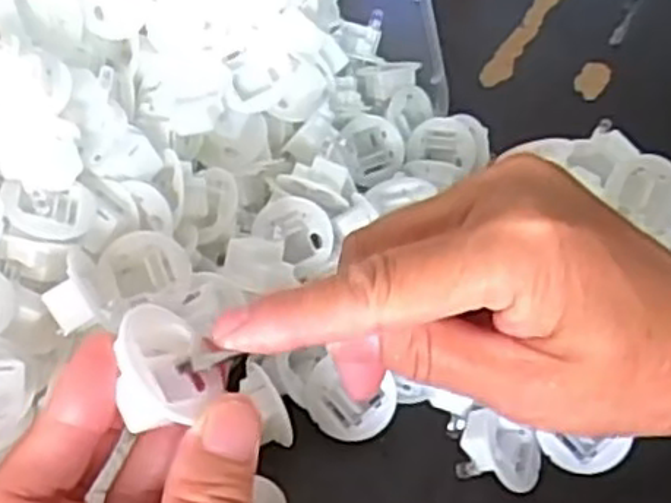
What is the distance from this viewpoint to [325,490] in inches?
12.89

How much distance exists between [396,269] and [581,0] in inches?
15.36

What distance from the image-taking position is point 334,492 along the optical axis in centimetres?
32.7

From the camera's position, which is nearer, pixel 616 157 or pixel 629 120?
pixel 616 157

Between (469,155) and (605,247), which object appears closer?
(605,247)

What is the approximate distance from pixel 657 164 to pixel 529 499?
0.147 m

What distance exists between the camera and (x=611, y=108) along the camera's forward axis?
0.493m

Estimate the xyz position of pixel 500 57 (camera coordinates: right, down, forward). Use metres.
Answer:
(0.094, -0.110, 0.520)

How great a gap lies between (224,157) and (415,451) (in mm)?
147

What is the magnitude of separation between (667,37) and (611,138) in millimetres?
170

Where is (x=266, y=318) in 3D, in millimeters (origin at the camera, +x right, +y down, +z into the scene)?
(-18, 17, 235)

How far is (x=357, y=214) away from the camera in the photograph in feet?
1.229

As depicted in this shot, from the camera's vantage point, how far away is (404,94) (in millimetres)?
442

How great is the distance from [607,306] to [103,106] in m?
0.205

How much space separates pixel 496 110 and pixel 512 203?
273 mm

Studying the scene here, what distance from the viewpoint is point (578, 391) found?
0.766ft

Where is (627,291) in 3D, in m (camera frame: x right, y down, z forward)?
(0.074, 0.010, 0.232)

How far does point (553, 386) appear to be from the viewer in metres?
0.234

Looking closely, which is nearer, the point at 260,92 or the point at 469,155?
the point at 260,92

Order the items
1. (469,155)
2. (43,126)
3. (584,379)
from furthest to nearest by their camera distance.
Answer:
1. (469,155)
2. (43,126)
3. (584,379)

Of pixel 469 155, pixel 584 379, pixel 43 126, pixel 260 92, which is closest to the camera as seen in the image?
pixel 584 379

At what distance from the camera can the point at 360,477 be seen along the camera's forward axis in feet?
1.089

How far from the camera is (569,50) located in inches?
20.59
